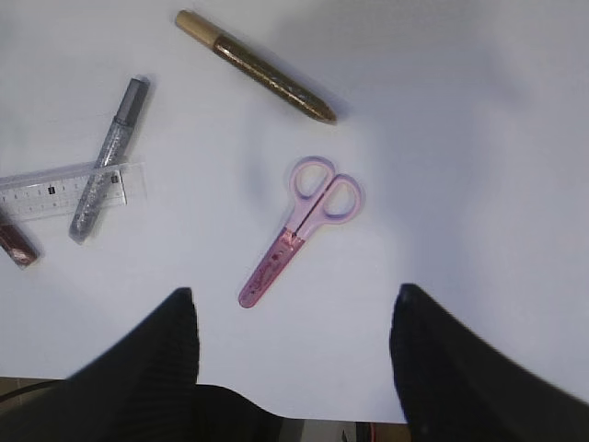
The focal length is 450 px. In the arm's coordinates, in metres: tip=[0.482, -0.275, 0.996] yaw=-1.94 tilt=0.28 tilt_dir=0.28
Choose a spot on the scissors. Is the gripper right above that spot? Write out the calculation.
Scissors: pixel (309, 215)
Spot straight below the gripper: (335, 182)
Offset right in the image ~ -0.018 m
Offset up in the image ~ -0.024 m
Image right, in the arm's axes = (cos(yaw), sin(yaw)) = (cos(-1.94), sin(-1.94)) = (-0.361, -0.933)
Image up, in the arm's axes = (-sin(yaw), cos(yaw)) = (0.933, -0.361)
Move = offset right * image right + offset up * image up = -0.018 * (-0.361, -0.933) + (-0.024) * (0.933, -0.361) = (-0.016, 0.025) m
Goal = tip + move = (0.482, -0.275) + (-0.016, 0.025) = (0.466, -0.250) m
Distance to move = sqrt((-0.016)**2 + 0.025**2) = 0.030 m
Lined up (within 0.02 m)? 0.030 >= 0.02, so no
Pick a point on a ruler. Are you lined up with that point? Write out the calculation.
Ruler: pixel (35, 195)
Spot straight below the gripper: (335, 182)
Offset right in the image ~ -0.221 m
Offset up in the image ~ -0.013 m
Image right, in the arm's axes = (cos(yaw), sin(yaw)) = (cos(-1.94), sin(-1.94)) = (-0.361, -0.933)
Image up, in the arm's axes = (-sin(yaw), cos(yaw)) = (0.933, -0.361)
Move = offset right * image right + offset up * image up = -0.221 * (-0.361, -0.933) + (-0.013) * (0.933, -0.361) = (0.068, 0.211) m
Goal = tip + move = (0.482, -0.275) + (0.068, 0.211) = (0.550, -0.064) m
Distance to move = sqrt(0.068**2 + 0.211**2) = 0.222 m
Lined up (within 0.02 m)? 0.222 >= 0.02, so no
